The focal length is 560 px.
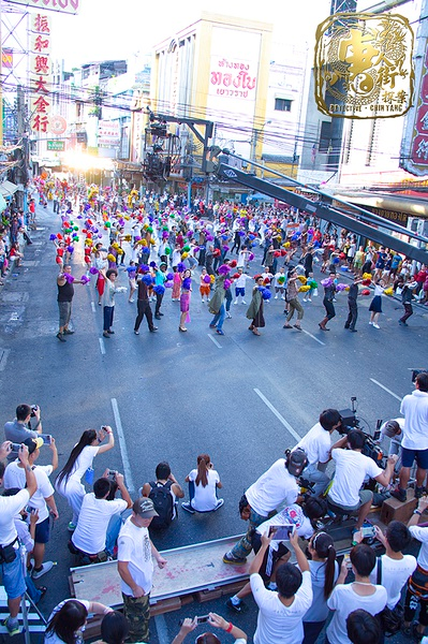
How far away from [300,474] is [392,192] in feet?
65.2

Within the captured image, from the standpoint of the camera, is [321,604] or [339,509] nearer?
[321,604]

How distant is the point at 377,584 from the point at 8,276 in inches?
723

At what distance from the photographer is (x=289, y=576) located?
3705 mm

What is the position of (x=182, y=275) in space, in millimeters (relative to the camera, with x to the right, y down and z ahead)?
(-829, -1244, 14812)

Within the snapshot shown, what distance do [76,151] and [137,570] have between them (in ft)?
252

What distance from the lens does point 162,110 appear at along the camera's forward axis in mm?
56938

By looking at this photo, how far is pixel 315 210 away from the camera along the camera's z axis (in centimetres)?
781

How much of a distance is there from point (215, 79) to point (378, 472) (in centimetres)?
5089

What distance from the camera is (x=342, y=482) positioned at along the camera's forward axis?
18.4 feet

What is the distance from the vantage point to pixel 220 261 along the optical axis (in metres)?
21.1

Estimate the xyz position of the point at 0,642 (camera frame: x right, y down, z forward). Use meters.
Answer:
(-1.79, 2.68, 4.65)

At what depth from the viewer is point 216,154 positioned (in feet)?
28.6

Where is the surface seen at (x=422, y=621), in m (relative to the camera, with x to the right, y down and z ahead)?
(1.84, 2.65, 4.91)

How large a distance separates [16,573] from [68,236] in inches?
680

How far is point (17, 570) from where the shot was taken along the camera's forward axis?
15.2ft

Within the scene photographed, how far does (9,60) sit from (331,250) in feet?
62.7

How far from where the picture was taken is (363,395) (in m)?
10.8

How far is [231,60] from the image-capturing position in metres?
51.1

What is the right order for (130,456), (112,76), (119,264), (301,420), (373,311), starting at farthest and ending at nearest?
(112,76)
(119,264)
(373,311)
(301,420)
(130,456)

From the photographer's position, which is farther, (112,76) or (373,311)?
(112,76)

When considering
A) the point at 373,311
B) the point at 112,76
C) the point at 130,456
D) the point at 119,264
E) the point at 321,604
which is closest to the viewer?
the point at 321,604

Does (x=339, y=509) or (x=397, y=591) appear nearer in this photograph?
(x=397, y=591)
